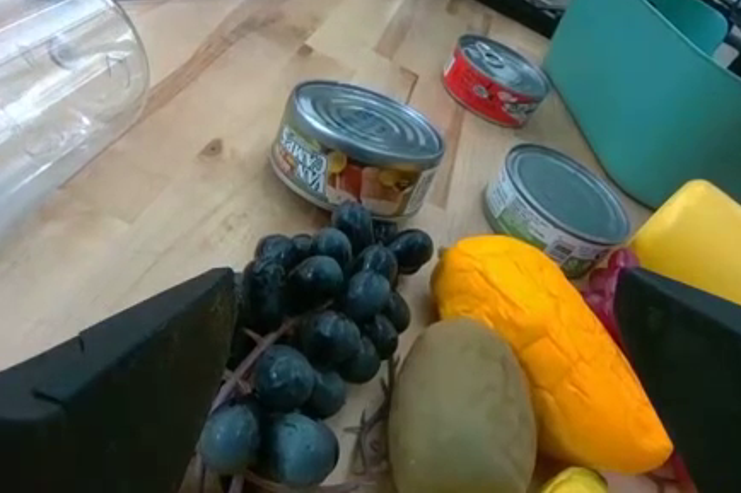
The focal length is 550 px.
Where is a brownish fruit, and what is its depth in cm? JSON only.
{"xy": [461, 401], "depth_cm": 17.6}
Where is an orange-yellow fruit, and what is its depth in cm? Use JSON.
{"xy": [555, 342], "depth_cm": 21.0}
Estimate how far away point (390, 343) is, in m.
0.208
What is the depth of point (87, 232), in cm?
21.2
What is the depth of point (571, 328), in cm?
21.3
